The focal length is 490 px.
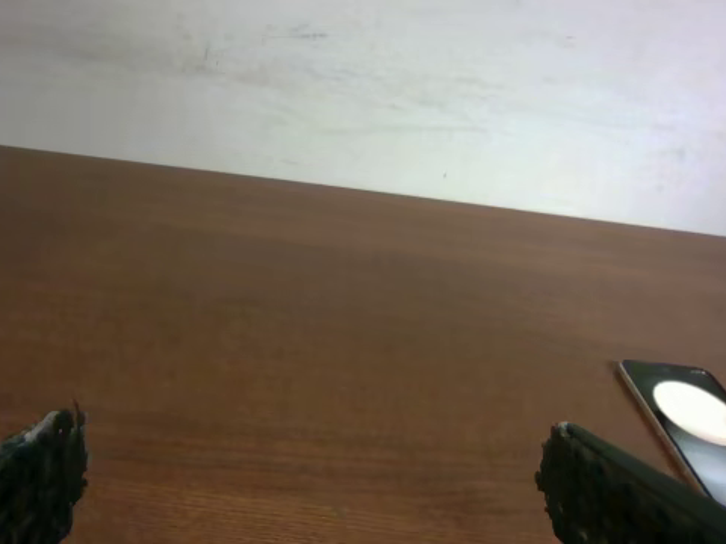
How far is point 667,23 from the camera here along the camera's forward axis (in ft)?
1.74

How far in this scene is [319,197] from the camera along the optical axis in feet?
1.92

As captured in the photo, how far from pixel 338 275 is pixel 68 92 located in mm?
394

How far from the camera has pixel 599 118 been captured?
1.905 ft

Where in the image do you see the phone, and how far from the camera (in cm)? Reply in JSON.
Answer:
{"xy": [708, 438], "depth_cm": 34.2}

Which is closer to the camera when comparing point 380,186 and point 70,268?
point 70,268

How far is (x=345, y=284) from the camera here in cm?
43.9

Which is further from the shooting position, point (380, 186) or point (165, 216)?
point (380, 186)

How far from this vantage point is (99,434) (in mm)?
268

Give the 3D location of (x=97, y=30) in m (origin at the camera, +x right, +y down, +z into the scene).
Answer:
(-0.289, -0.263, 0.509)

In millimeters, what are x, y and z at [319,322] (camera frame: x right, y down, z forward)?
(-35, 40, 387)

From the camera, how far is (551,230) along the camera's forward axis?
0.60m

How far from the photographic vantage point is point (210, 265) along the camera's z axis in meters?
0.43

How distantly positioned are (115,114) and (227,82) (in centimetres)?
14.3

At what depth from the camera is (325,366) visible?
34.7 cm

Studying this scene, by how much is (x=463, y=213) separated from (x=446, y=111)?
0.398 ft

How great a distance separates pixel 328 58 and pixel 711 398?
465 millimetres

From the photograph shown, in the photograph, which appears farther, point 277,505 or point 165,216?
point 165,216
